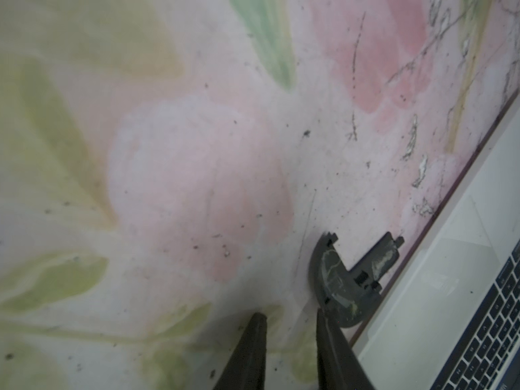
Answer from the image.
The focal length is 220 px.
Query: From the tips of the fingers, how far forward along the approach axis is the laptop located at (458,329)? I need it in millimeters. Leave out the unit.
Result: 42
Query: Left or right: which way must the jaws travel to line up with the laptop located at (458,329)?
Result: right
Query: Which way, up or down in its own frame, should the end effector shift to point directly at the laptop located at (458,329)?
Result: down
